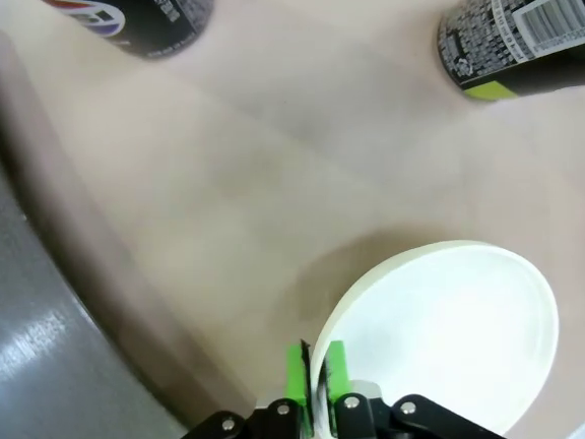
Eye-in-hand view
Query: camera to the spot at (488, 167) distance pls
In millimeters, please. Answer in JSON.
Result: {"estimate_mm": 162}
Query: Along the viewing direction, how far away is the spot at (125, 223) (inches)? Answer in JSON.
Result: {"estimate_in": 6.3}
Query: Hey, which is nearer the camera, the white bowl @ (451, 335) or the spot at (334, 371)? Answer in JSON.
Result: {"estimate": "spot at (334, 371)"}
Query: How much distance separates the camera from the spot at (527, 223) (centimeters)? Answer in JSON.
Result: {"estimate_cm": 16.8}
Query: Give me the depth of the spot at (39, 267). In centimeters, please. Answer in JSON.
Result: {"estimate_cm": 15.7}
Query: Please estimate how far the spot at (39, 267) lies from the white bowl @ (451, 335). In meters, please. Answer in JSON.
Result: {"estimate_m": 0.210}
